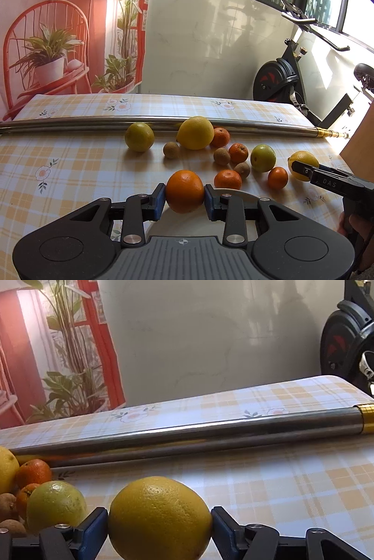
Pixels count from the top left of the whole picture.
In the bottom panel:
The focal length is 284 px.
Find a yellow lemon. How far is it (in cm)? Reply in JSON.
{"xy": [159, 523], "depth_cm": 11.8}
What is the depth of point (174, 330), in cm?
124.5
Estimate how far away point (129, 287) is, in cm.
115.4
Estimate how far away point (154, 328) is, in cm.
124.4
